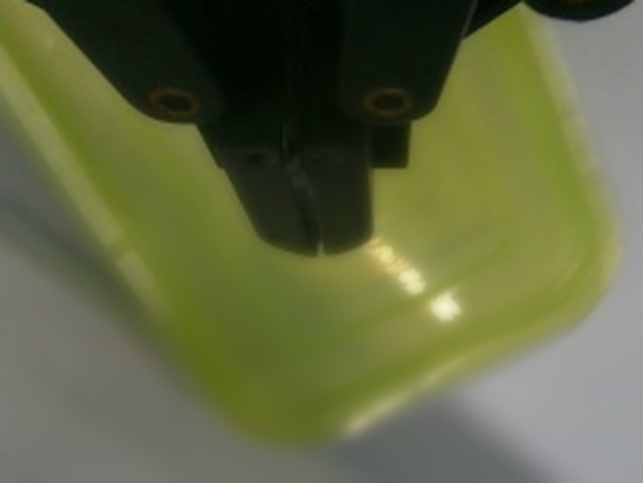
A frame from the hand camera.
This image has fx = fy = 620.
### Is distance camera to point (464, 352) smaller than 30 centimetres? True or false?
True

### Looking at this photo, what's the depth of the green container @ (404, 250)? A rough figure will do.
About 20 centimetres

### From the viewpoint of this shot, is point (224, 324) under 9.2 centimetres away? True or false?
False

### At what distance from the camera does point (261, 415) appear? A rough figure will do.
About 21 centimetres

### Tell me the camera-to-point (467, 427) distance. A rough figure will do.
About 22 centimetres

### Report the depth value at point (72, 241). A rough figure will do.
About 20 centimetres

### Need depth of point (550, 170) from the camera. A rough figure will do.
About 19 centimetres

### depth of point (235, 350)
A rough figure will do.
About 21 centimetres

